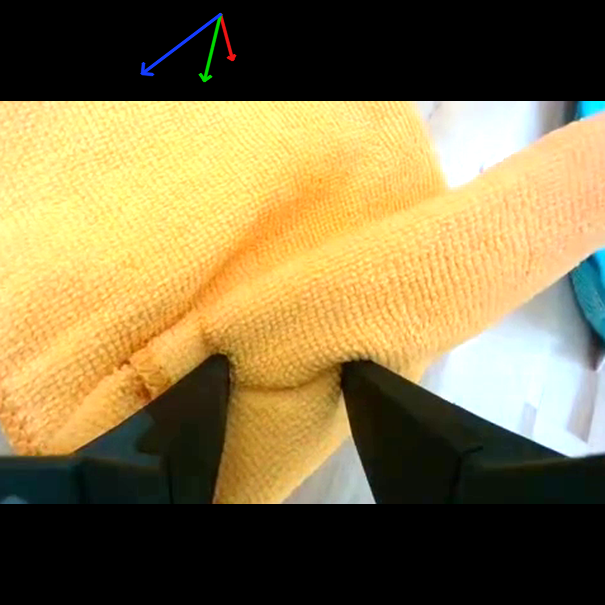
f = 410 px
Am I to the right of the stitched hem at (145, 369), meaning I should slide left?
yes
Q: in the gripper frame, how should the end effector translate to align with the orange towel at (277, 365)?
0.2 centimetres left, 0.7 centimetres up
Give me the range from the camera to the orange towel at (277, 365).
10.0 centimetres
